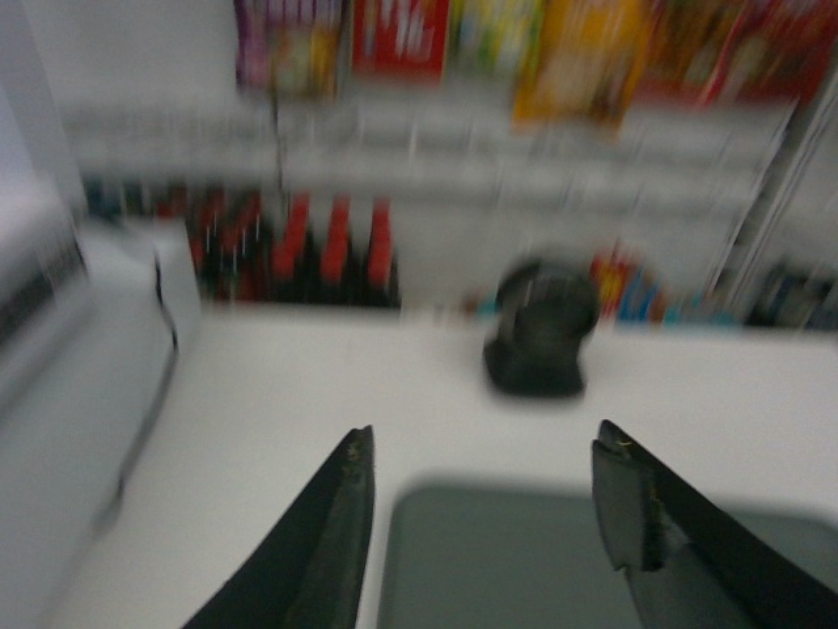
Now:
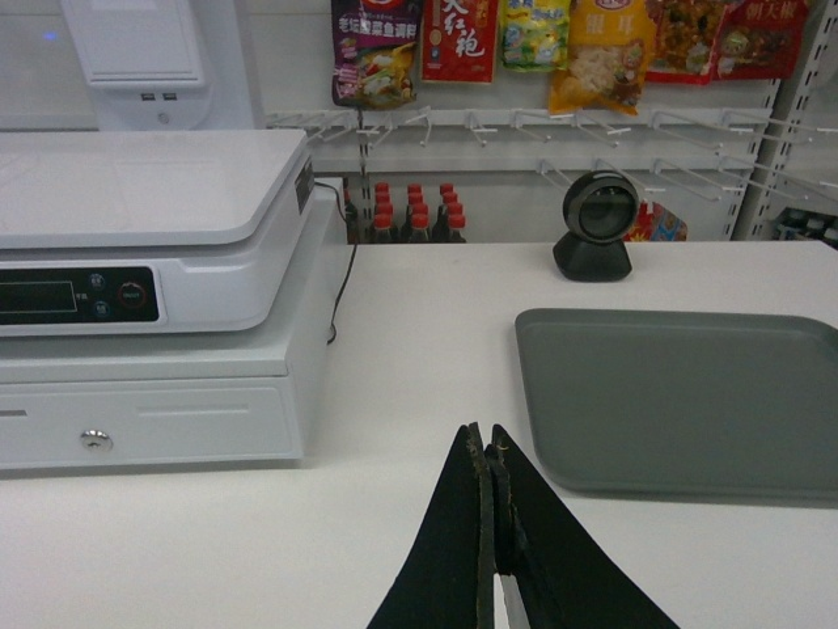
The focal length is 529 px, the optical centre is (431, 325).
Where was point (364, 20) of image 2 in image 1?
out of view
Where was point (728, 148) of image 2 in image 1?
[724, 184]
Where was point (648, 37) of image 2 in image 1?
[640, 45]
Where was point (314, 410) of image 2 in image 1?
out of view
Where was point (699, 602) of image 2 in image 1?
out of view
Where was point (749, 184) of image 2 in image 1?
[746, 220]
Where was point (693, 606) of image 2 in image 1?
out of view
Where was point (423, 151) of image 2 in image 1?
[355, 161]
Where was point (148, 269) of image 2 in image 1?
out of view
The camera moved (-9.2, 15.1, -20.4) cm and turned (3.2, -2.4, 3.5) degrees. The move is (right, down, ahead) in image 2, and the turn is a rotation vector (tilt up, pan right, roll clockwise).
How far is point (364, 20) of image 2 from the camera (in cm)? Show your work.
In image 1: out of view, so can't triangulate
Estimated depth ≈ 97.4 cm
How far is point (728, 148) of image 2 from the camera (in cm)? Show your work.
In image 1: (724, 184)
Lens distortion: small
Corrected for the turn = (724, 184) rotated by (-3.2, 2.4, -3.5) degrees = (741, 194)
Shift in y = 194 - 148 = 46 px
Pixels from centre = 194 - 325 = -131 px
Depth = (focal length · move down - pixels from centre · move ahead) / shift = (529 · 15.1 - (-131) · (-20.4)) / 46 = (7987.9 - 2672.4) / 46 = 5315.5 / 46 = 115.6 cm
